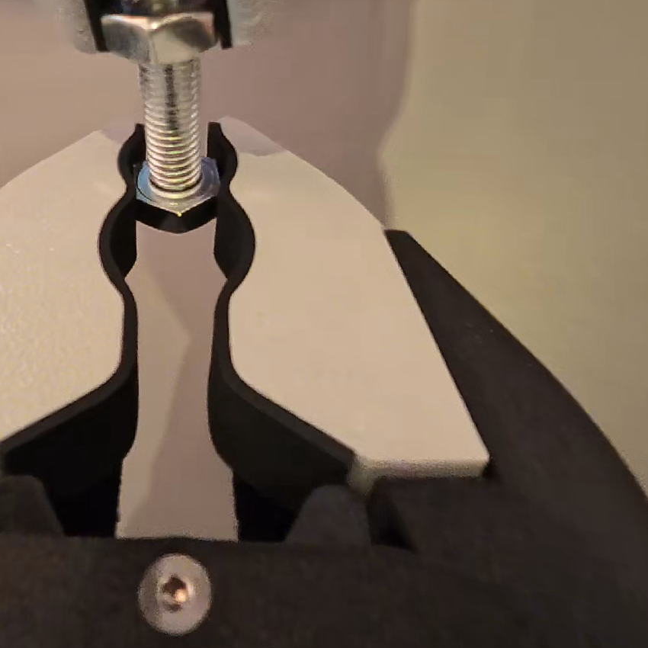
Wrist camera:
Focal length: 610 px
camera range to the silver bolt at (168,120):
0.092 meters
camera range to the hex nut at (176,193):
0.104 meters
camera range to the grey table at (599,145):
0.250 meters
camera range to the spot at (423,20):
0.263 meters
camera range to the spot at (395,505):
0.070 meters
